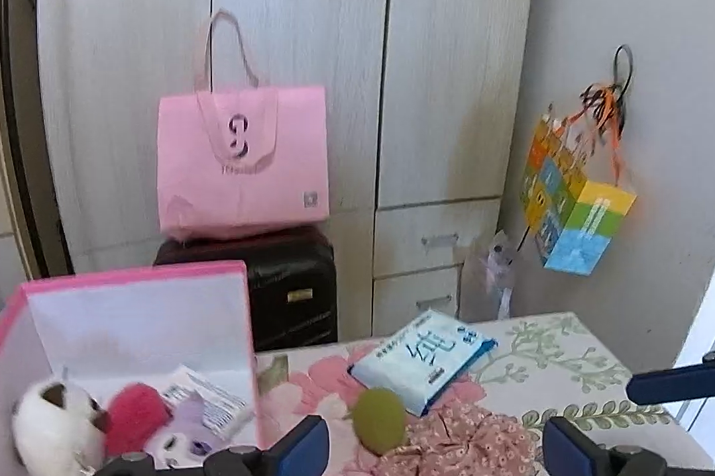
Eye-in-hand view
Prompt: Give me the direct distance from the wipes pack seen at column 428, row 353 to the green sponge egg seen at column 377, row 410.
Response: 9.8cm.

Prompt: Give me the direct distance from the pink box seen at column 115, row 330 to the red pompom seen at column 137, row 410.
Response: 8.4cm.

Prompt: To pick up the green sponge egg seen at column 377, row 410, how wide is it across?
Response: 4.1cm.

